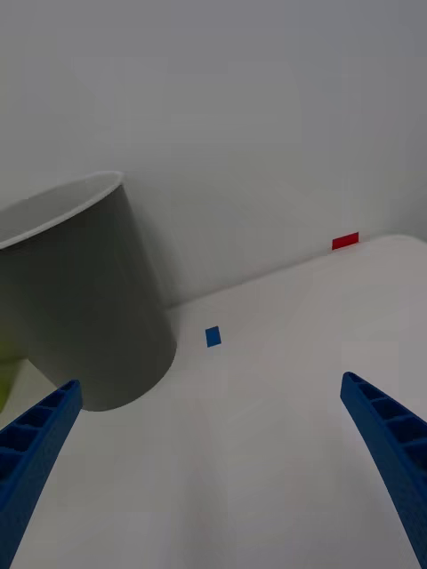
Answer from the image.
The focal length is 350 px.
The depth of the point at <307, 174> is 49 cm.
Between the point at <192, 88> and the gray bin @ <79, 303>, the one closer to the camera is the gray bin @ <79, 303>.
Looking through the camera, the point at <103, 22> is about 37 cm away.
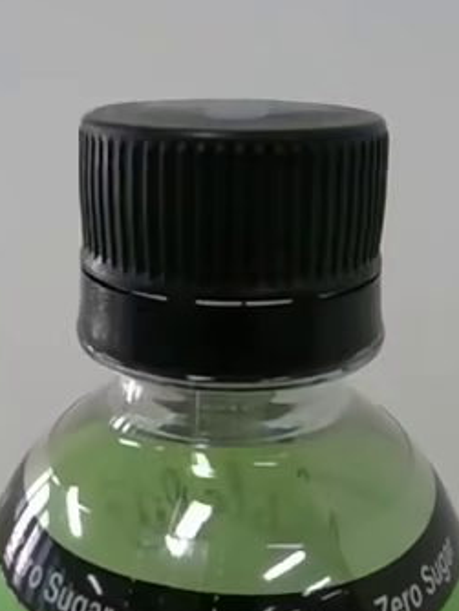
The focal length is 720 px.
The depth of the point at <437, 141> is 20 cm.
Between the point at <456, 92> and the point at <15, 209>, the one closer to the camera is the point at <456, 92>.
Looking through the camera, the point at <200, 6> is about 22 cm away.
